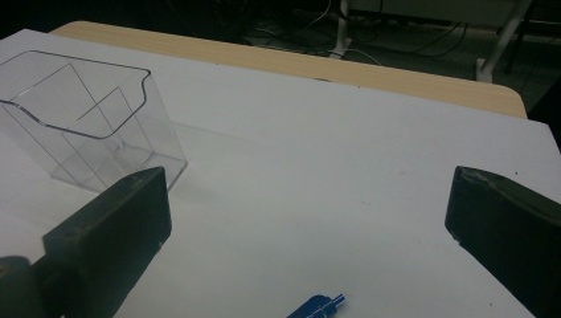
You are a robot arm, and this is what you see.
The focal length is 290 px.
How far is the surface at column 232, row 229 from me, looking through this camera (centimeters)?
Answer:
roughly 23.3 cm
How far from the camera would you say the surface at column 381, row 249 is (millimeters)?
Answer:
roughly 216 mm
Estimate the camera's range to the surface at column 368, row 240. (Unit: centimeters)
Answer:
roughly 22.1 cm
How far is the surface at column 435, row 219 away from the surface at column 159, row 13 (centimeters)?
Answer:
roughly 157.0 cm
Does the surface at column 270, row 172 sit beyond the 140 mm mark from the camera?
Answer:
yes
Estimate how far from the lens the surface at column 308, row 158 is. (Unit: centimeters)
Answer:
roughly 28.0 cm
